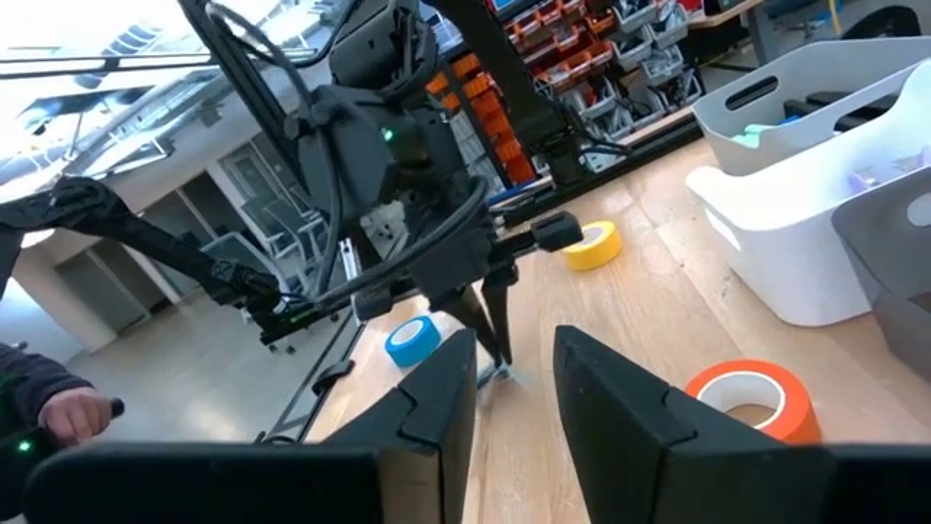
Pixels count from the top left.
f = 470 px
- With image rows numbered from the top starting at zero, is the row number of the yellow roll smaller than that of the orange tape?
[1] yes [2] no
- 1
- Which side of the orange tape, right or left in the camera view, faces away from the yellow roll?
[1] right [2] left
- 1
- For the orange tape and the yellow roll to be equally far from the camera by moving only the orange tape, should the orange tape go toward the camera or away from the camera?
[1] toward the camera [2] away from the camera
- 2
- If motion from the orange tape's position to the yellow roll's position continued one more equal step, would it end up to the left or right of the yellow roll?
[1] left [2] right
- 1
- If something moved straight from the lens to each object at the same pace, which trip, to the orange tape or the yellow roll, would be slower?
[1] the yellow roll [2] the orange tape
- 1
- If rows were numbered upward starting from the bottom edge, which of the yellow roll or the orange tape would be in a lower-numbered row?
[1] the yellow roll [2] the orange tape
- 2
